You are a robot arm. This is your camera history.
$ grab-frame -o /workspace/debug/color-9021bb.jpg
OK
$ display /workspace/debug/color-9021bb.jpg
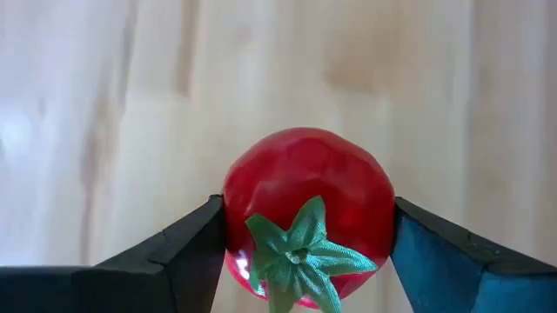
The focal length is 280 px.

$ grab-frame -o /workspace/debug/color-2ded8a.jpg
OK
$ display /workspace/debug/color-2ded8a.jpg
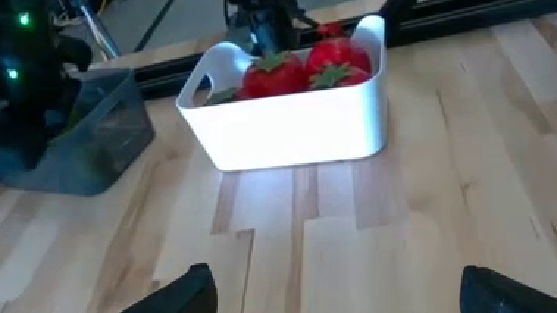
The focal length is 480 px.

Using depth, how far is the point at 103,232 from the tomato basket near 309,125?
9.0 inches
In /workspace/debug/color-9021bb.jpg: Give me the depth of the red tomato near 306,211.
3.3 inches
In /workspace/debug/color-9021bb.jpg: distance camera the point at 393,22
7.2 inches
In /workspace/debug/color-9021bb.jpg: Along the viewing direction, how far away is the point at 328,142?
3.8 inches
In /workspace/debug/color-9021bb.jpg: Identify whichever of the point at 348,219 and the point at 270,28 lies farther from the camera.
the point at 270,28
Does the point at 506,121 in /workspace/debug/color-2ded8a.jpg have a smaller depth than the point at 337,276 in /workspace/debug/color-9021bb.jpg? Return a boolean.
false
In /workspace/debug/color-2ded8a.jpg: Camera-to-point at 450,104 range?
18.9 inches
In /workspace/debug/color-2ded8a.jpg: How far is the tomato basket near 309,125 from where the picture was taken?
16.9 inches
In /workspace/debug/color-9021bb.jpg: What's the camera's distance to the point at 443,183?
6.9 inches
